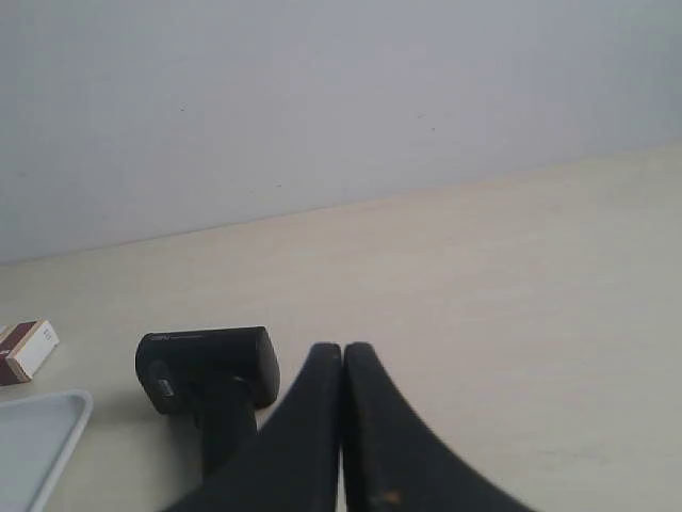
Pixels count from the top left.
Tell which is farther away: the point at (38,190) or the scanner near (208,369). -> point at (38,190)
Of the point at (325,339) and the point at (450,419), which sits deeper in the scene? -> point at (325,339)
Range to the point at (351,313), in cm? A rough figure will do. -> 49
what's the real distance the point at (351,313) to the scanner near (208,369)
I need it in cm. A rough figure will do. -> 16
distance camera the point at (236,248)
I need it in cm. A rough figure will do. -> 66
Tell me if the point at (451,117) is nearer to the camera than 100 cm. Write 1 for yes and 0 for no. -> 1
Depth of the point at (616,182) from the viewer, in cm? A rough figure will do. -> 62
